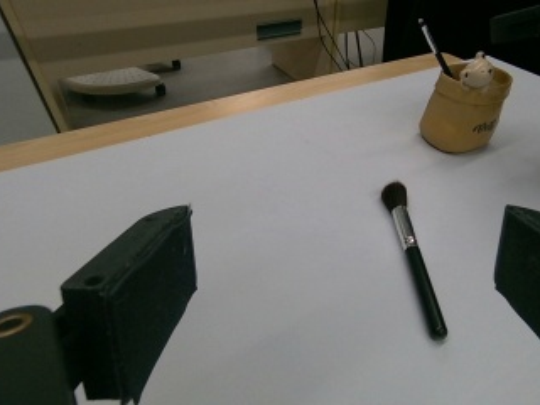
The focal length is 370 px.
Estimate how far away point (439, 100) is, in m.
0.392
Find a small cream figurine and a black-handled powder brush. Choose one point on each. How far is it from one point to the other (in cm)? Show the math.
Small cream figurine: at (476, 73), depth: about 34.5 cm
Black-handled powder brush: at (395, 189), depth: about 33.1 cm
Difference in the image plane: about 13.7 cm
Depth difference = 34.5 - 33.1 = 1.4 cm
Total distance = sqrt(difference in the image plane^2 + depth difference^2) = sqrt(13.7^2 + 1.4^2) = 13.8 cm
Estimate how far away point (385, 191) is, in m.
0.335
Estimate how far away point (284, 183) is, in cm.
36.0
